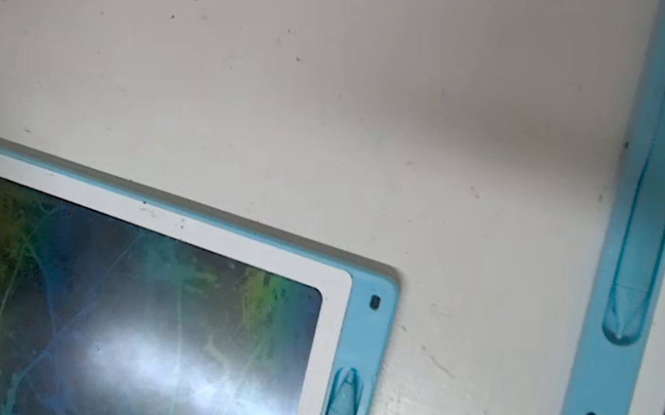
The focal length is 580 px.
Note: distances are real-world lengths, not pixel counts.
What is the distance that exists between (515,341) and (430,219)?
4.5cm

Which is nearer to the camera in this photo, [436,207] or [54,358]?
[436,207]

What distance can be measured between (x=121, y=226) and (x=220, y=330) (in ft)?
0.179

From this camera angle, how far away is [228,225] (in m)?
0.213

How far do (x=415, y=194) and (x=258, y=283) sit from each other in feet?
0.208

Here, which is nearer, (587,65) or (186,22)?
(587,65)

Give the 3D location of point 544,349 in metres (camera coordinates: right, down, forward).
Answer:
(0.065, 0.042, 0.197)

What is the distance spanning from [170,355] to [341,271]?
7.6cm

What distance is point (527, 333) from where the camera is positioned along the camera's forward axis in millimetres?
197

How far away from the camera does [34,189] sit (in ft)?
0.736

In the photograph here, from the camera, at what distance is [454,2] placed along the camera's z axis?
0.637ft

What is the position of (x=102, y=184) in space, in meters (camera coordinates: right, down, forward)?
(-0.094, -0.008, 0.220)

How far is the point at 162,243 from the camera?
216 mm

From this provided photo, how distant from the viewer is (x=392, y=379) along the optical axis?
0.207m

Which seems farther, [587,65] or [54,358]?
[54,358]

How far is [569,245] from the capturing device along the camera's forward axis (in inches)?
7.59

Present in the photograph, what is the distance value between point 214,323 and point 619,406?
0.134 meters

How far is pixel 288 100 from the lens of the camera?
206 millimetres

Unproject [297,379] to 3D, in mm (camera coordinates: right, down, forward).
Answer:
(-15, 59, 212)

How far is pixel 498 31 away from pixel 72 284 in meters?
0.182

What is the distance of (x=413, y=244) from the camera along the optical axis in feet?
0.663
